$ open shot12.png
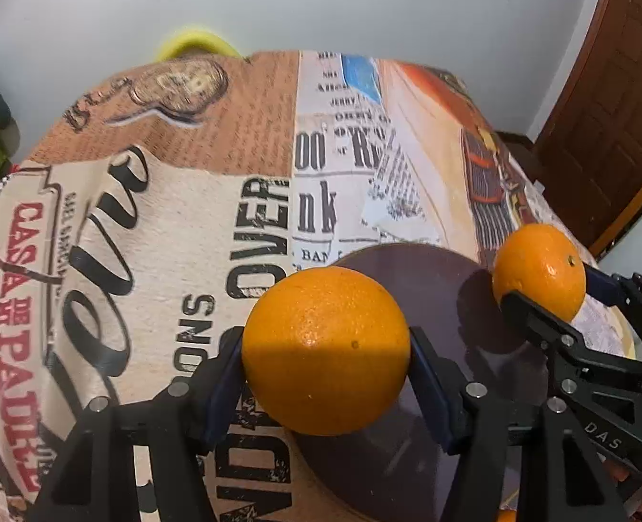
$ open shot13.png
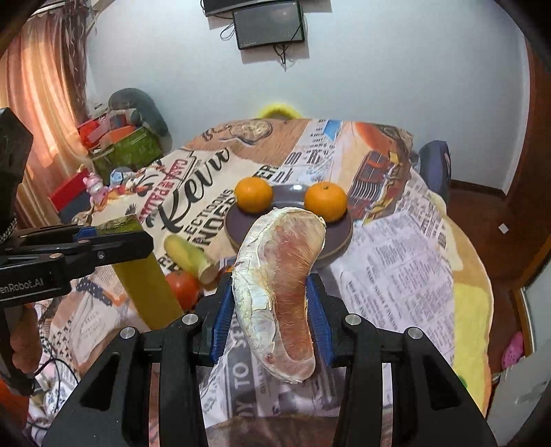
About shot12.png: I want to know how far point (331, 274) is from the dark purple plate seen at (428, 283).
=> around 122 mm
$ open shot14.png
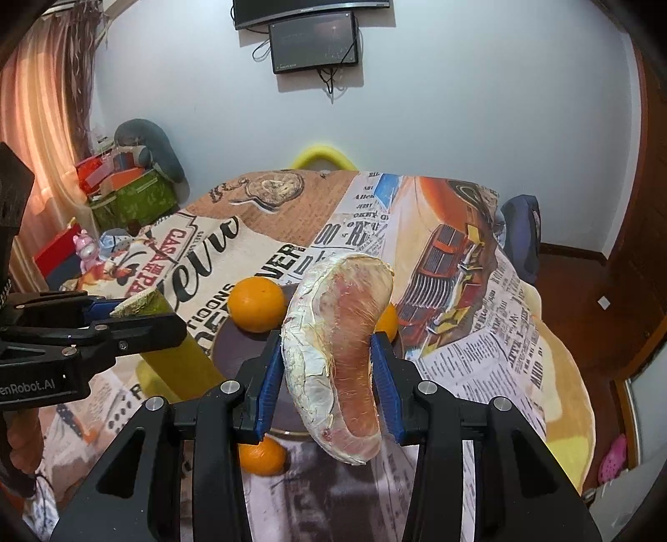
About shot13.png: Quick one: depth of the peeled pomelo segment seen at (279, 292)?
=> around 111 mm
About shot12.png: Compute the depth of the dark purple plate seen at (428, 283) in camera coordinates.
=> around 202 mm
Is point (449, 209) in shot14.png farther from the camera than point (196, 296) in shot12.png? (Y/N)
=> Y
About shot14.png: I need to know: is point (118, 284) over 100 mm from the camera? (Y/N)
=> Y
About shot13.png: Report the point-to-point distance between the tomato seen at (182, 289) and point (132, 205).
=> around 292 mm
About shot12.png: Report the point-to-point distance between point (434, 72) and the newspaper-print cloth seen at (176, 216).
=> around 444 mm
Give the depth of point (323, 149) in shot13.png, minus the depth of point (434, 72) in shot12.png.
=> 105 mm
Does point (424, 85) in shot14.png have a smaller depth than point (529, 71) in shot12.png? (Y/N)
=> Y
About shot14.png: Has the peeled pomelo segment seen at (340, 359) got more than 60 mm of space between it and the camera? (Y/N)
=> Y
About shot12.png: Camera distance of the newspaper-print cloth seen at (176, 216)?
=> around 213 mm
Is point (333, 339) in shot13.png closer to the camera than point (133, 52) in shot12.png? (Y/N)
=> Y
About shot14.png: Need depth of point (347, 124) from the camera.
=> around 1087 mm
